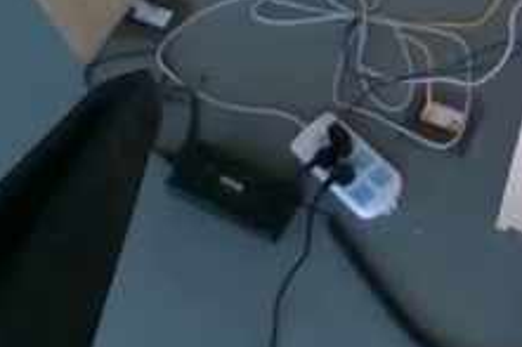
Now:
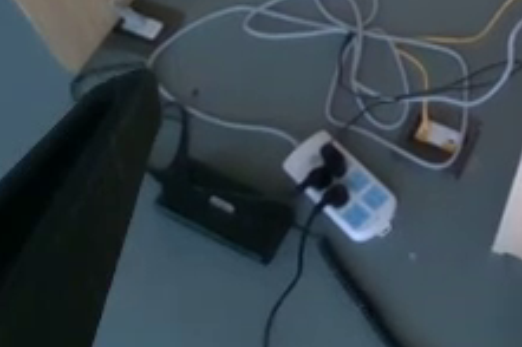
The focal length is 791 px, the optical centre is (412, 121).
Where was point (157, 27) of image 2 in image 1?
[167, 16]
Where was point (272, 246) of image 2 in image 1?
[281, 224]
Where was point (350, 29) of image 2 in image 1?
[355, 15]
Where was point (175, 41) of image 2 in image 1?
[185, 28]
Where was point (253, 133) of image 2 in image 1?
[261, 115]
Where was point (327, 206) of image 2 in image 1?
[333, 185]
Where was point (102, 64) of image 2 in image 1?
[113, 53]
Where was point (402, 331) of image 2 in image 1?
[408, 304]
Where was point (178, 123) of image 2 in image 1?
[188, 107]
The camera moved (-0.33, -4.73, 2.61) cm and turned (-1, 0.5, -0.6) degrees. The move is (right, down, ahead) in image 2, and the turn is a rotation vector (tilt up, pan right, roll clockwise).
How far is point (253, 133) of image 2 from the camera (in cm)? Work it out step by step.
In image 1: (261, 115)
Lens distortion: small
Corrected for the turn = (261, 115) rotated by (1, -0.5, 0.6) degrees = (254, 100)
Parallax in y = 100 - 133 = -33 px
Pixels from centre = 100 - 121 = -21 px
Depth = (focal length * move down - pixels from centre * move ahead) / parallax = (791 * (-4.73) - (-21) * 2.61) / (-33) = (-3741.43 - (-54.81)) / (-33) = -3686.62 / (-33) = 111.7 cm
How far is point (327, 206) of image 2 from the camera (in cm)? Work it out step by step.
In image 1: (333, 185)
Lens distortion: small
Corrected for the turn = (333, 185) rotated by (1, -0.5, 0.6) degrees = (326, 170)
Parallax in y = 170 - 206 = -36 px
Pixels from centre = 170 - 121 = 49 px
Depth = (focal length * move down - pixels from centre * move ahead) / parallax = (791 * (-4.73) - 49 * 2.61) / (-36) = (-3741.43 - 127.89) / (-36) = -3869.32 / (-36) = 107.5 cm
